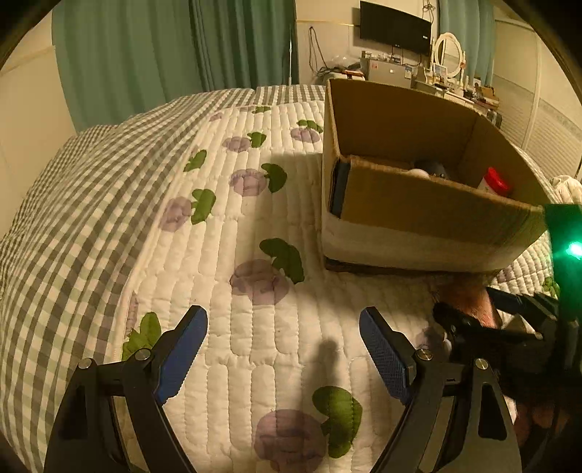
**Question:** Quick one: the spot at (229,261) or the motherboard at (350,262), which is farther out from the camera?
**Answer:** no motherboard visible

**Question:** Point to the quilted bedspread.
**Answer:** (232,226)

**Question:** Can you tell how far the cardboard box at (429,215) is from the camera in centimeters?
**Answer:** around 10.8 centimetres

